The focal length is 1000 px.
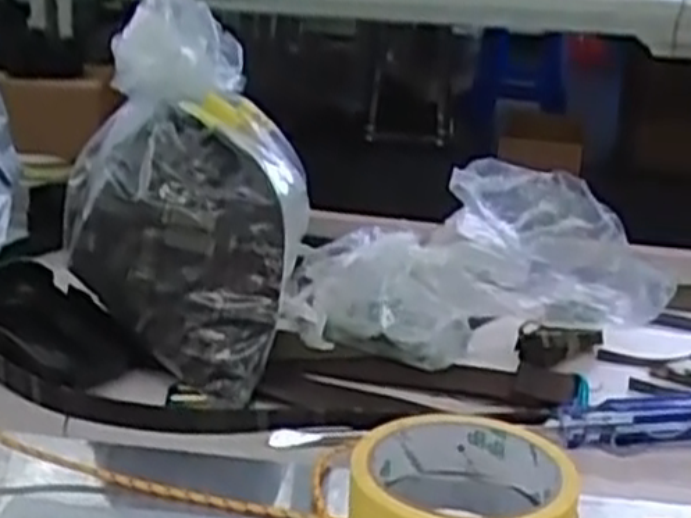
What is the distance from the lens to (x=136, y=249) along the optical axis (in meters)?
0.499

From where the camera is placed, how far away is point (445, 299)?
56.0cm

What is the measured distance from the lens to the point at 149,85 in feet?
1.744

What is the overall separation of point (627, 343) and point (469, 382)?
11.0 centimetres

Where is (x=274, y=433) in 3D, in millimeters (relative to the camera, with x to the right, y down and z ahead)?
(-34, 85, 481)

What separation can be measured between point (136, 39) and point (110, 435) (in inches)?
8.19

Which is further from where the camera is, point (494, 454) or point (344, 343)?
point (344, 343)

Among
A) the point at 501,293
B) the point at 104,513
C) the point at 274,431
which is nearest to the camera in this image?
the point at 104,513

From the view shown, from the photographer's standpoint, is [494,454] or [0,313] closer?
[494,454]

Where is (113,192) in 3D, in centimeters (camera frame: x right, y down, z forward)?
(-11.6, -3.3, 50.0)

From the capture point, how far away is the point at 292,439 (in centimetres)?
48.1

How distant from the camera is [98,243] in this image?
20.01 inches

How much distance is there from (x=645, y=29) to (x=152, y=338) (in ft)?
6.991

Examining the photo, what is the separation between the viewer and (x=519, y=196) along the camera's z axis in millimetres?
557

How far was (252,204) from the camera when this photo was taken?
0.507m

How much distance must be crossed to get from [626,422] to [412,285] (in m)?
0.140

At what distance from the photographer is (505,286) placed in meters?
0.548

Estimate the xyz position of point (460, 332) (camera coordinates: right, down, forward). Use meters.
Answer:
(0.062, 0.040, 0.535)

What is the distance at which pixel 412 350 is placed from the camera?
54.3cm

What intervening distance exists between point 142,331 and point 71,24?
2.207 m

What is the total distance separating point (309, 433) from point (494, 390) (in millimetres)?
108

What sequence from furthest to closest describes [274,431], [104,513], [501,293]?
1. [501,293]
2. [274,431]
3. [104,513]
